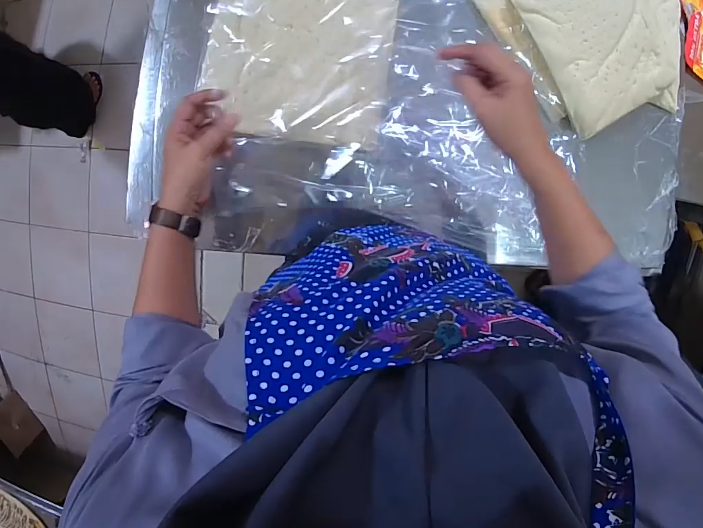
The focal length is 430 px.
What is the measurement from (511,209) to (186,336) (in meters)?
0.47

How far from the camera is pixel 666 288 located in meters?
1.22

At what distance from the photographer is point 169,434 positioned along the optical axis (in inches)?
8.79

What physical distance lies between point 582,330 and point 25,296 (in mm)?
1834

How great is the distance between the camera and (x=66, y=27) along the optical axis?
1.13 metres

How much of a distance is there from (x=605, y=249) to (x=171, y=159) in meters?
0.44

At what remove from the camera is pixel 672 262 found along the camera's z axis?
1169 millimetres

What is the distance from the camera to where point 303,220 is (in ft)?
1.89

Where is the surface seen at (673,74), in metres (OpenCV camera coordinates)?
(0.539, -0.300, 0.501)

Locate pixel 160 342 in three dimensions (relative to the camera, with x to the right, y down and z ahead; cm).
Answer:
(-18.9, 8.1, 38.6)

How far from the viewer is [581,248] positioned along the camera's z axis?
35.4cm

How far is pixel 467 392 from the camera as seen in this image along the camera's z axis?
0.20m

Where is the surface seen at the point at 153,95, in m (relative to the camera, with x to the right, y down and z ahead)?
(-0.292, -0.238, 0.535)

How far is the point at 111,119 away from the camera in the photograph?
123.6 cm

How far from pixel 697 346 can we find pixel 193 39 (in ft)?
6.55

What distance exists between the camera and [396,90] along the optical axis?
543 millimetres

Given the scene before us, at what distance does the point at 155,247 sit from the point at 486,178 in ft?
1.45
